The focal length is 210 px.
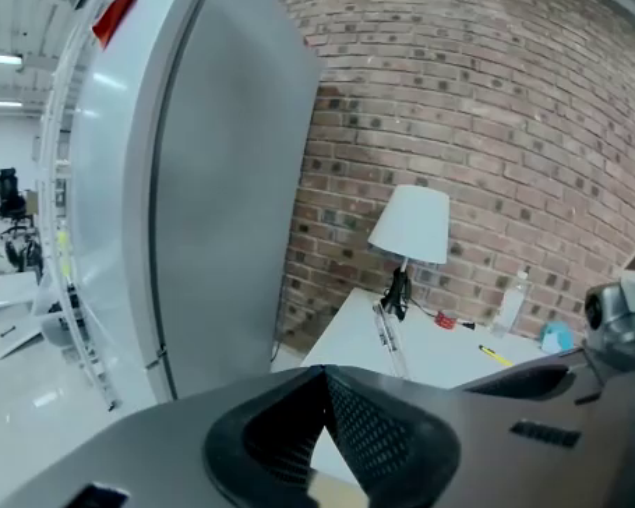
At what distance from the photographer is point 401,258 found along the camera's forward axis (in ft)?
2.254

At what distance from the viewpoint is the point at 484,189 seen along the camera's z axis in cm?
54.7

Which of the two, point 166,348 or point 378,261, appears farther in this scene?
point 378,261

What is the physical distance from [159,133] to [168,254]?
7.97 inches

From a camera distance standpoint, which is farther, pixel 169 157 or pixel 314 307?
pixel 314 307

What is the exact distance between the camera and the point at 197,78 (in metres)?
0.262

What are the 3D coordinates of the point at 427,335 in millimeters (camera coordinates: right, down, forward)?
(299, 220, 507)

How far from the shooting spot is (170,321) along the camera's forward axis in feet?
1.186

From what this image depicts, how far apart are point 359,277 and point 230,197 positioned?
51.0cm

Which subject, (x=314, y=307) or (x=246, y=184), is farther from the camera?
(x=314, y=307)

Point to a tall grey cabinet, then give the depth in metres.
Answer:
[198, 175], 0.344 metres

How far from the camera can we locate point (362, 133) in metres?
0.660

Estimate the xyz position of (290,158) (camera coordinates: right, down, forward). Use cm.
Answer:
(-8.2, -29.6, 61.5)

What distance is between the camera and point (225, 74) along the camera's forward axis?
1.001 ft

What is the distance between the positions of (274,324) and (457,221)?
791 millimetres

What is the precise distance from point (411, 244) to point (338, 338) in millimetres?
271

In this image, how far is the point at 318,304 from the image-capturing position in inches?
32.78

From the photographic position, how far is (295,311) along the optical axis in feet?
2.891
